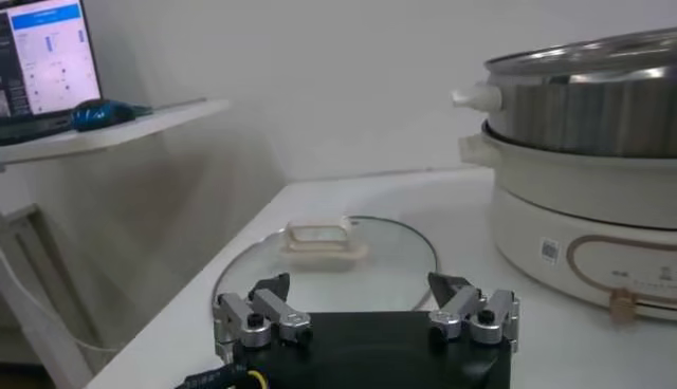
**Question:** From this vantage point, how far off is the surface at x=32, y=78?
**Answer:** 75.7 centimeters, roughly.

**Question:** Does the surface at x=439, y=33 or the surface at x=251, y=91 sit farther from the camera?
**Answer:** The surface at x=251, y=91 sits farther back.

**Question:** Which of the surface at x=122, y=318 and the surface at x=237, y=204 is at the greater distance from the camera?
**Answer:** The surface at x=122, y=318 sits farther back.

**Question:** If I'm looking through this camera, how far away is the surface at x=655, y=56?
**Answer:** 22.6 centimeters, roughly.

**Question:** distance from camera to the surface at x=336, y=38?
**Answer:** The camera is 66.9 centimeters from the surface at x=336, y=38.

